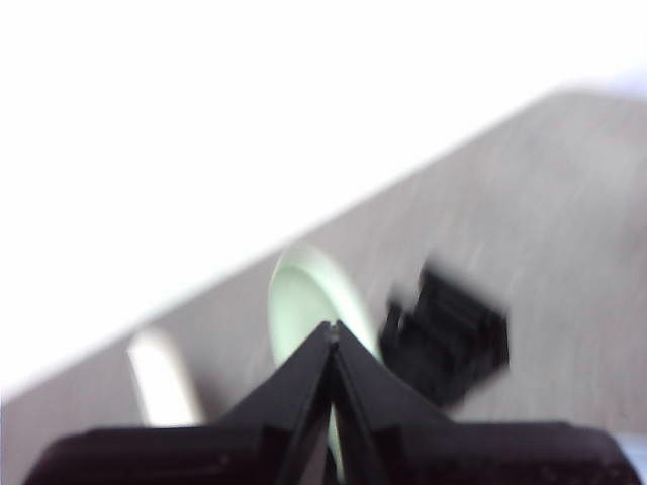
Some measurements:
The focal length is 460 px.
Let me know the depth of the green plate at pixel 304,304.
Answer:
47.7 cm
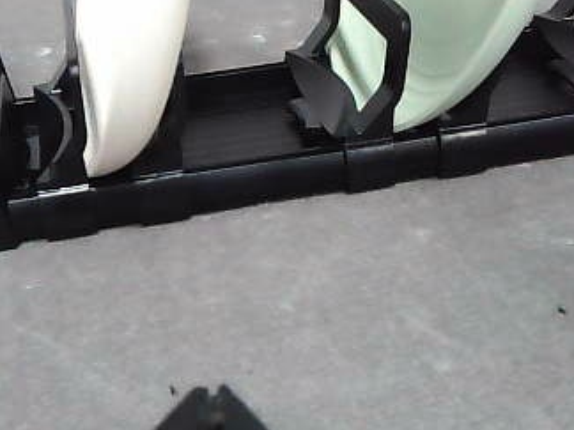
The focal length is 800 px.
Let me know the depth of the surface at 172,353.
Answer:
28.9 cm
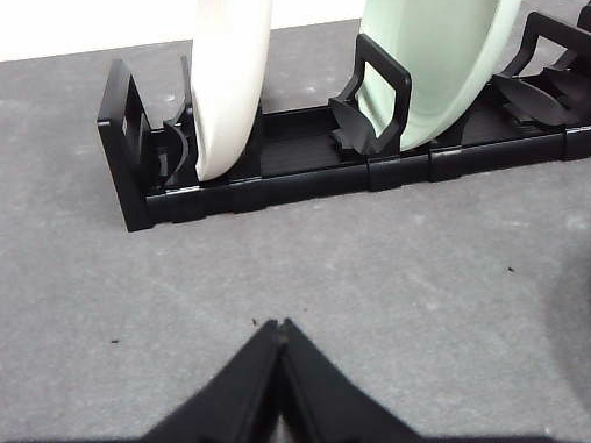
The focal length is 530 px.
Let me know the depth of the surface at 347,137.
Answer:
40.8 cm
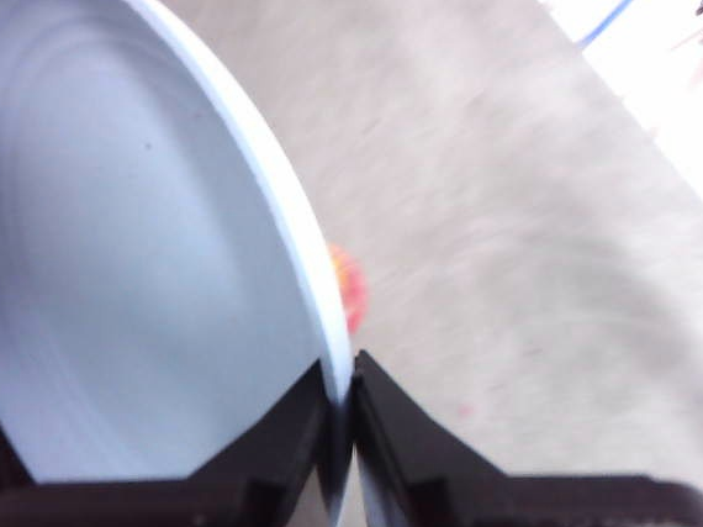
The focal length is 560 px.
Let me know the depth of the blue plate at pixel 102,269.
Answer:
17.7 cm
